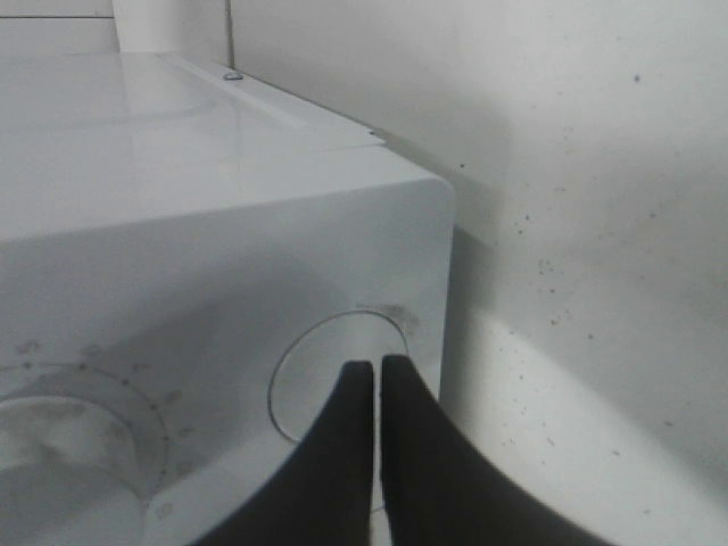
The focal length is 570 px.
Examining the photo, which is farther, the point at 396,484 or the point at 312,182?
the point at 312,182

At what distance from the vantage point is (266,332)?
11.6 cm

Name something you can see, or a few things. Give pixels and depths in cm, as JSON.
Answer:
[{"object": "microwave", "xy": [229, 217], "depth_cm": 10.7}, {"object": "round button", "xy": [320, 369], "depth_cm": 12.6}]

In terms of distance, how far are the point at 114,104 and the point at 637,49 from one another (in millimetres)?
155

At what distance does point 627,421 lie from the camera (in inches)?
4.53

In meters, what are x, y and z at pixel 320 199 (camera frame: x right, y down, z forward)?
(-0.009, -0.011, 0.115)

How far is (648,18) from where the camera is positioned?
4.01 inches

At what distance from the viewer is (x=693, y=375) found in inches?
3.99

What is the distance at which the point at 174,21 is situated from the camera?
1.487 ft

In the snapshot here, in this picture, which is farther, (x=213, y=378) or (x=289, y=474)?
(x=213, y=378)

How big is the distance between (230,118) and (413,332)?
9.3 cm

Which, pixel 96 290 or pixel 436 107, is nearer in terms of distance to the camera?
pixel 96 290

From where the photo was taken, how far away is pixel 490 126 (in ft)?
0.465

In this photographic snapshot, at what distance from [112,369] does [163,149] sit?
0.059m

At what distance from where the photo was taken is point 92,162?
0.127 meters

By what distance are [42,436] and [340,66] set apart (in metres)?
0.161

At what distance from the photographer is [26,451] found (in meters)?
0.089

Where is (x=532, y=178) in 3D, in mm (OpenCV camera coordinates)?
(39, -17, 131)
